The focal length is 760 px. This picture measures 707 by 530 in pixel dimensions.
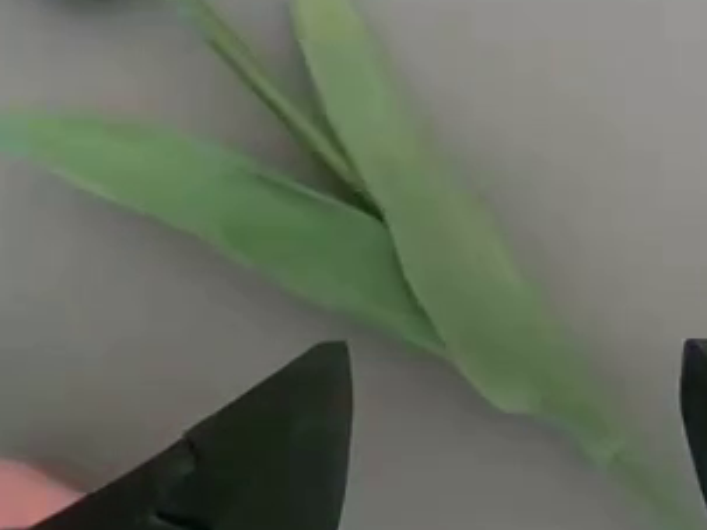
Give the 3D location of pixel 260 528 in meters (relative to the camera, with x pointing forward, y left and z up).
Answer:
(0.068, 0.008, -0.023)

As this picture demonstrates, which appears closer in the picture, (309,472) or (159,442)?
(309,472)

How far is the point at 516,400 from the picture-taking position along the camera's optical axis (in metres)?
0.120

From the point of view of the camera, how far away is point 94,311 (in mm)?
138

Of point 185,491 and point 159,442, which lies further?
point 159,442

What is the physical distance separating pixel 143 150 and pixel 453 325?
0.191ft

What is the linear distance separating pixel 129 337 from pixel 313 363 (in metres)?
0.054

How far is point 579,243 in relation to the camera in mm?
126

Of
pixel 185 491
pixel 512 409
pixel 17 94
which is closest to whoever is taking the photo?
pixel 185 491

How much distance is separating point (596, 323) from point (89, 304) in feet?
0.289

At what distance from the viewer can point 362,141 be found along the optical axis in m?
0.123

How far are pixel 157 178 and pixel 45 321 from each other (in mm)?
35

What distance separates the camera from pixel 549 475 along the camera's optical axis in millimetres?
127

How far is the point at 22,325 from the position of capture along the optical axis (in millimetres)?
140

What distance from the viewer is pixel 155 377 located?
137 millimetres

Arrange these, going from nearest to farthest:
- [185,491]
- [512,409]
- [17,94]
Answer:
1. [185,491]
2. [512,409]
3. [17,94]

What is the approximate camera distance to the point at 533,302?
12.1 cm

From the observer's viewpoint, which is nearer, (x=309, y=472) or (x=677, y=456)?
(x=309, y=472)

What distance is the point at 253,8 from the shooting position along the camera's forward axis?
0.440 ft

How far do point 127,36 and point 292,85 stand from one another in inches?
1.22

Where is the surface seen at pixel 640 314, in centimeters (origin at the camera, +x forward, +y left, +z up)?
(12.5, -4.9, -0.8)

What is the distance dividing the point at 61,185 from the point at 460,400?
3.13 inches

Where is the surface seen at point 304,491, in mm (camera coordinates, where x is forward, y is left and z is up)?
(81, 5, -24)
